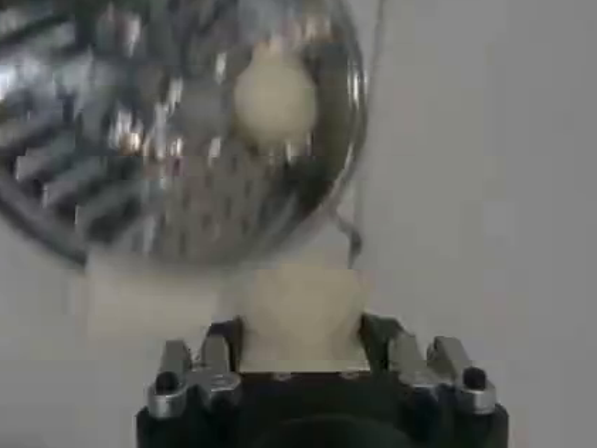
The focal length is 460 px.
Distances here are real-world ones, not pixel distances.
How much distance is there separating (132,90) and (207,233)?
0.399 feet

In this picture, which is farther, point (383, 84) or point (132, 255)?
point (383, 84)

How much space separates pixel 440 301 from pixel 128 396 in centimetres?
32.4

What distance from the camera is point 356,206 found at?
0.622m

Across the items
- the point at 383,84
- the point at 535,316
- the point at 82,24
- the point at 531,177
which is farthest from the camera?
the point at 383,84

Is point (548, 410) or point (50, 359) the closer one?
point (548, 410)

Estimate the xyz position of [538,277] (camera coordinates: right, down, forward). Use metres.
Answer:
(0.204, 0.045, 0.400)

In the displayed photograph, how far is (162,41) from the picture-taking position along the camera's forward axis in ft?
1.182

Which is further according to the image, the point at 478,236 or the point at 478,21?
the point at 478,21

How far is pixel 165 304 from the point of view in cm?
27.6

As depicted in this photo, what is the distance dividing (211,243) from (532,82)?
363 millimetres

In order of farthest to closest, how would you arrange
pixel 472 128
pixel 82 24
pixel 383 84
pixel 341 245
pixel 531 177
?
1. pixel 383 84
2. pixel 341 245
3. pixel 472 128
4. pixel 531 177
5. pixel 82 24

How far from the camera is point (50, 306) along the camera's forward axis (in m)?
0.415

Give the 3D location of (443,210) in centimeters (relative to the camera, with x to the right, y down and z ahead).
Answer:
(16.1, -1.5, 52.3)

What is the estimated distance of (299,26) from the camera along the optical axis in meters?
0.399

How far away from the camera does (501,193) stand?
46.8 cm

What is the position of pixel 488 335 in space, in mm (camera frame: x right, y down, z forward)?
(171, 100, 423)

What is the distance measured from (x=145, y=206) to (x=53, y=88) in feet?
0.335

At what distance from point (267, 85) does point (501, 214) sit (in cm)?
26.3

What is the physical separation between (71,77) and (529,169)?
408 mm

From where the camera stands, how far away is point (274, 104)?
36.5cm

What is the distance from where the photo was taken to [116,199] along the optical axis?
32.4 centimetres

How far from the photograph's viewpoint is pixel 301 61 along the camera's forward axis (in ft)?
1.315
